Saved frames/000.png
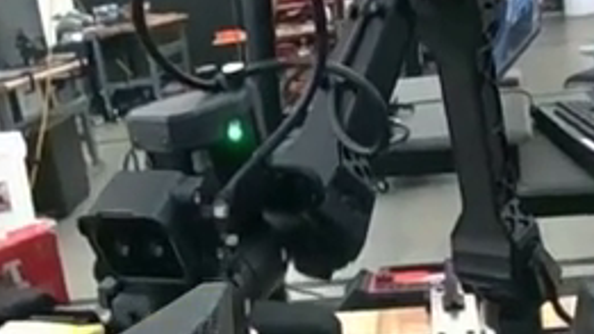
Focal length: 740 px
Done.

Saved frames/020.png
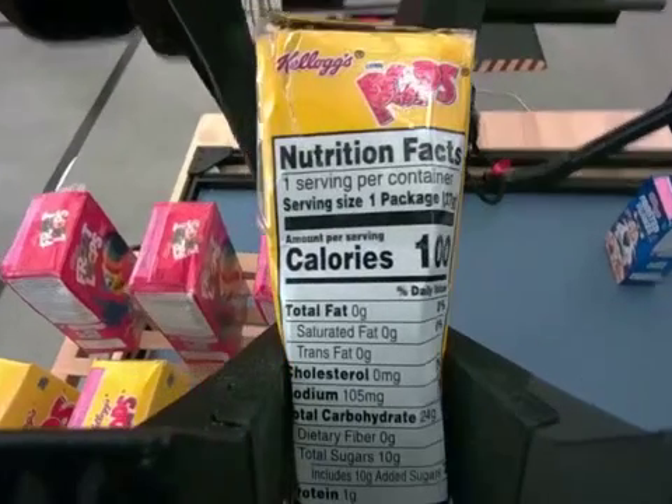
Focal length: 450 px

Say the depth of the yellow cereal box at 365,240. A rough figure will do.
8 centimeters
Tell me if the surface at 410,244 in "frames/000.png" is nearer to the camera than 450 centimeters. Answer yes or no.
yes
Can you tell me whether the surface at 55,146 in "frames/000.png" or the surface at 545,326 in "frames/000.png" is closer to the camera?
the surface at 545,326 in "frames/000.png"
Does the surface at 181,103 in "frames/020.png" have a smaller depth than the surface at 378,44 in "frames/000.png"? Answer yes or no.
no
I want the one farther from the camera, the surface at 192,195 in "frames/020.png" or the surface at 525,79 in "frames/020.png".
the surface at 525,79 in "frames/020.png"
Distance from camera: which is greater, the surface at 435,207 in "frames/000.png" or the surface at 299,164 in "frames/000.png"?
the surface at 435,207 in "frames/000.png"
